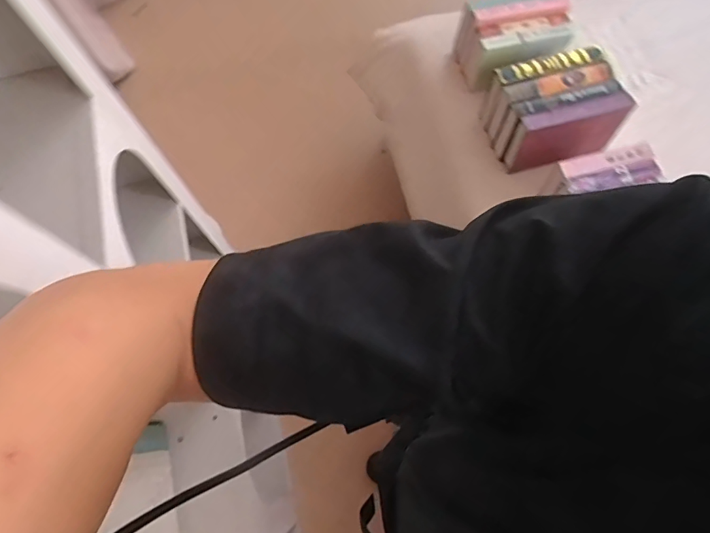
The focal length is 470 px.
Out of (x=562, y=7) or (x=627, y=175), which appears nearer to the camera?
(x=627, y=175)

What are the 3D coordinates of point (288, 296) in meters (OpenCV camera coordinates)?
(-0.026, 0.012, 0.183)

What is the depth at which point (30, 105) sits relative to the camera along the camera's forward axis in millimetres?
725

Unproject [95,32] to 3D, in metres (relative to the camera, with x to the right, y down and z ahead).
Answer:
(-1.064, -0.960, 1.943)

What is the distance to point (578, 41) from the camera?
1.668 m

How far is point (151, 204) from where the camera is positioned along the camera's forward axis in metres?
0.948

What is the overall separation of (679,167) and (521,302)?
5.141 ft

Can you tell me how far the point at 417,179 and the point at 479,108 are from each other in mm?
252

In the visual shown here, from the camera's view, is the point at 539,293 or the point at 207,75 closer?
the point at 539,293

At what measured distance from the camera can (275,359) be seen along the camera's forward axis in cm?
17.4

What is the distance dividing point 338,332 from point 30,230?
1.458ft

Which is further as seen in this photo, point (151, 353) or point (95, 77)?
point (95, 77)

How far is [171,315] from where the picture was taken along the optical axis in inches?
6.99

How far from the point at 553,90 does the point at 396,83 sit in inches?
19.70

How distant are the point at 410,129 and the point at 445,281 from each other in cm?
134.5

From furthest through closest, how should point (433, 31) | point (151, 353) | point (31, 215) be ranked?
point (433, 31)
point (31, 215)
point (151, 353)

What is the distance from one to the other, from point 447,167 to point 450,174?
0.029 meters

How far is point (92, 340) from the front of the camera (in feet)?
0.482

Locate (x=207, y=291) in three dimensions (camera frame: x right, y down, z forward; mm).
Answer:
(-59, 10, 188)

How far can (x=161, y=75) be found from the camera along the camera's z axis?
6.980 feet

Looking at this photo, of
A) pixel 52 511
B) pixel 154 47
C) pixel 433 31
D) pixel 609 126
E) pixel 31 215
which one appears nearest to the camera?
pixel 52 511

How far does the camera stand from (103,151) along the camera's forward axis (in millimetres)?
705

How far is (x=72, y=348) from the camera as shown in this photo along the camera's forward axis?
13.9 centimetres
